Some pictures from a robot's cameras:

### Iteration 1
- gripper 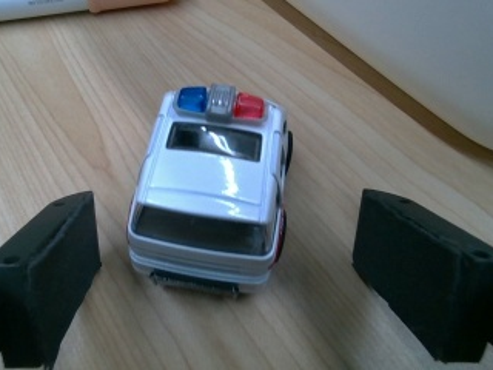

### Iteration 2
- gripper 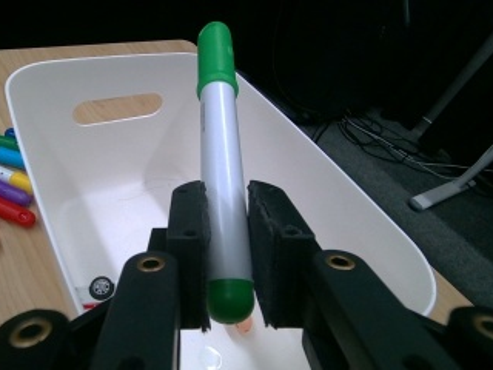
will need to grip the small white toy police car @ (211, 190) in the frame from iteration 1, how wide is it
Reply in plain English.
That'd be about 0.033 metres.

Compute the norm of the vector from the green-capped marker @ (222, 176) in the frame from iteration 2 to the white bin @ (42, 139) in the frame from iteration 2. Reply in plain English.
Roughly 0.213 metres in a straight line.

